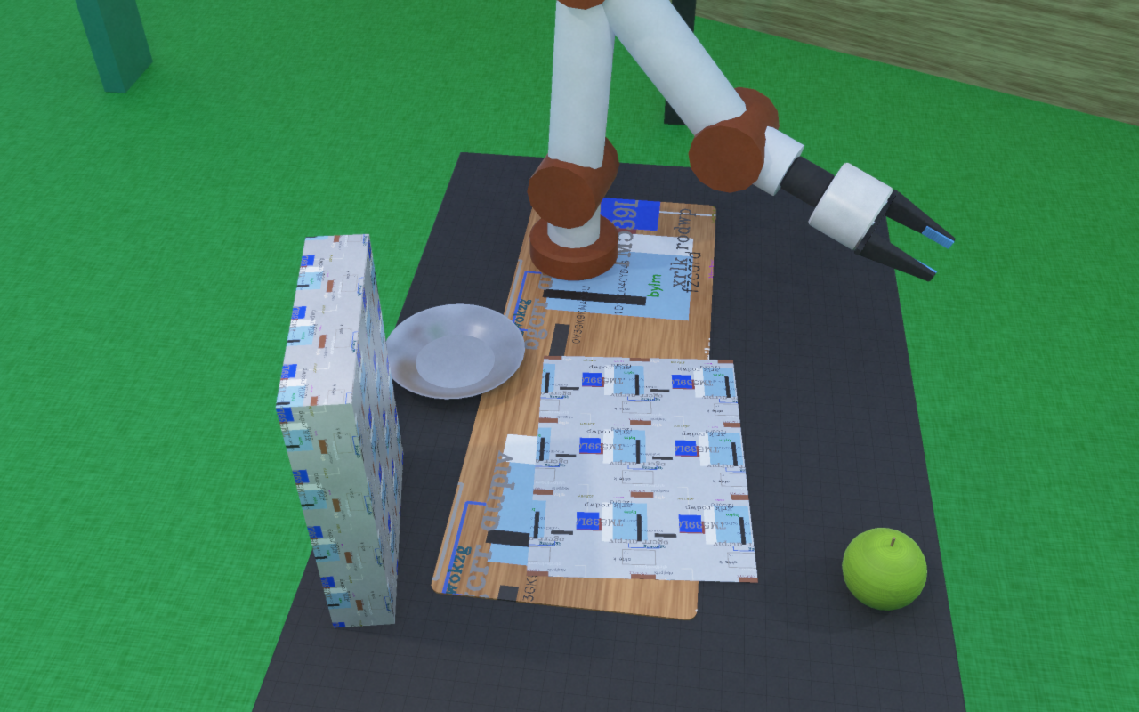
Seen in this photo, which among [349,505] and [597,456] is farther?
[597,456]

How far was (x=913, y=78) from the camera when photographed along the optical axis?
11.823 ft

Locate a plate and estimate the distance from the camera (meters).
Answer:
(455, 351), 1.194 meters

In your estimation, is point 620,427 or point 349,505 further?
point 620,427

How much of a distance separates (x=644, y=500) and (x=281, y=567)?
1.295 metres

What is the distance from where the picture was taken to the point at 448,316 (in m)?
1.221

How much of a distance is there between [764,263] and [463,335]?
388mm

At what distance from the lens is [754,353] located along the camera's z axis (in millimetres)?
1199

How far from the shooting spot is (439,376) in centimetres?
116.5

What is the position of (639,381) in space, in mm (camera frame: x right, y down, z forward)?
(76, 28, 1164)

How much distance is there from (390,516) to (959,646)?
1428 millimetres

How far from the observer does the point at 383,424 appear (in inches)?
36.62

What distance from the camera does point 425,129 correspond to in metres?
3.364

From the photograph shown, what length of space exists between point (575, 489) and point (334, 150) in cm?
245.7

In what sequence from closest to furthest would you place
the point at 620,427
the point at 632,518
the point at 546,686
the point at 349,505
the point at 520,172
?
1. the point at 349,505
2. the point at 546,686
3. the point at 632,518
4. the point at 620,427
5. the point at 520,172

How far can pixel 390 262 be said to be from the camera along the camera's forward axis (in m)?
2.861

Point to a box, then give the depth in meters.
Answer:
(344, 429), 0.772 meters

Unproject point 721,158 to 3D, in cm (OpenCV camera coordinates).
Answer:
(16.6, -21.5, 116.9)

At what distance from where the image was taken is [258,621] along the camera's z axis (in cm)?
203.5
